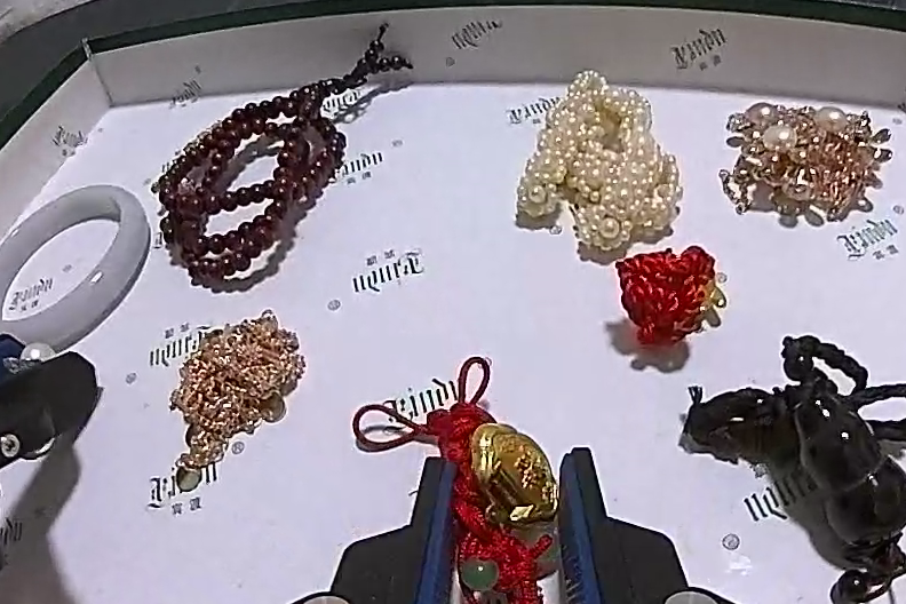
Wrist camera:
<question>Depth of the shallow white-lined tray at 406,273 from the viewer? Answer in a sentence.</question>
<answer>It's 17.6 centimetres away.</answer>
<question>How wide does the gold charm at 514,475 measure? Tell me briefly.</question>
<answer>Best guess: 1.3 centimetres.</answer>
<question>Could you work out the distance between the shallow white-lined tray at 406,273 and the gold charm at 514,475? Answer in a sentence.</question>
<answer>I'd say 7.1 centimetres.</answer>
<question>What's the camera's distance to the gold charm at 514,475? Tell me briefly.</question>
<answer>Roughly 12.2 centimetres from the viewpoint.</answer>
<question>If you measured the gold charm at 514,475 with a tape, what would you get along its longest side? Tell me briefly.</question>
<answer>Best guess, 2.0 centimetres.</answer>
